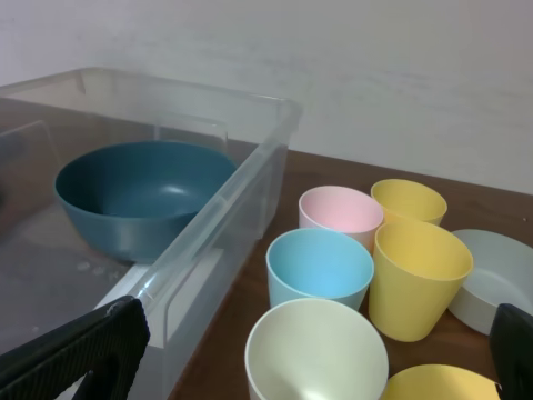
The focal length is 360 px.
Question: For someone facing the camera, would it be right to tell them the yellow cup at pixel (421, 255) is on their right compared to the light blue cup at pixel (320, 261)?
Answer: no

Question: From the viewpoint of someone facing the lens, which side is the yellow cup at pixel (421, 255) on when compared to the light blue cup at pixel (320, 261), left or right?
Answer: left

